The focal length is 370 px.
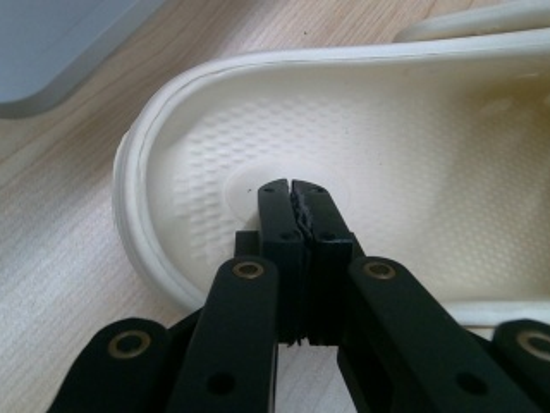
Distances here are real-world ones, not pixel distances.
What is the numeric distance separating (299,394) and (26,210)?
115mm

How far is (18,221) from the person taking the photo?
0.121 metres

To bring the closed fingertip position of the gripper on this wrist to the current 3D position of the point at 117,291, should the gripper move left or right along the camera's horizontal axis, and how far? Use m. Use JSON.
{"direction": "left", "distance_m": 0.057}

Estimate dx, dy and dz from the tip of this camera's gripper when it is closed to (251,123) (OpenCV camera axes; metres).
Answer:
(-0.012, -0.032, 0.025)

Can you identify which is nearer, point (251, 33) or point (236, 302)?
point (236, 302)

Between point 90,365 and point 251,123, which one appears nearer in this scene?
point 90,365

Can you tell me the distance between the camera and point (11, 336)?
0.114 m

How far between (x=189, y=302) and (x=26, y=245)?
6.5cm

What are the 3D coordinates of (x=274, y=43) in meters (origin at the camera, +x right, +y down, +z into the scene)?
(-0.001, -0.070, 0.161)

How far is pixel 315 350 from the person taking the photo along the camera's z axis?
0.139m

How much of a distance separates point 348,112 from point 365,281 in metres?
0.091

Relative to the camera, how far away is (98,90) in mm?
137

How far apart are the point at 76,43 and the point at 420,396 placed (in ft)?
0.474

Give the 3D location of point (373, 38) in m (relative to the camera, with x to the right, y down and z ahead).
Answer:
(0.045, -0.078, 0.175)

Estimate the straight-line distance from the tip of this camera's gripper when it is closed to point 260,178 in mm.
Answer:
31

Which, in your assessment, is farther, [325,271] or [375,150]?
[375,150]

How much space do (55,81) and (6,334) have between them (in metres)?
0.085

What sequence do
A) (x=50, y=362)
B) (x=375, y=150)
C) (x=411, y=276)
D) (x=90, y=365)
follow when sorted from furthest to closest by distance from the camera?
(x=375, y=150)
(x=50, y=362)
(x=411, y=276)
(x=90, y=365)

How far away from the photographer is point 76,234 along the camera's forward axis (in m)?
0.125

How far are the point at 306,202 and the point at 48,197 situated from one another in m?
0.091

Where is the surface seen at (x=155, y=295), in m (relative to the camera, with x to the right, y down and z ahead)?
(-0.037, 0.027, 0.112)

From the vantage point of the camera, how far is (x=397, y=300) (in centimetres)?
6.8

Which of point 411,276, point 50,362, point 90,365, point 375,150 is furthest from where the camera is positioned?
point 375,150

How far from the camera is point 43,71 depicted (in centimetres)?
12.2

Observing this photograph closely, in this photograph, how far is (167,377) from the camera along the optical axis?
5.7cm

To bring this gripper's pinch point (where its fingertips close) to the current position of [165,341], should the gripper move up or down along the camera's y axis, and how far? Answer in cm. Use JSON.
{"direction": "down", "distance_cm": 2.0}

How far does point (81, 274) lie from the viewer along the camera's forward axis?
123mm
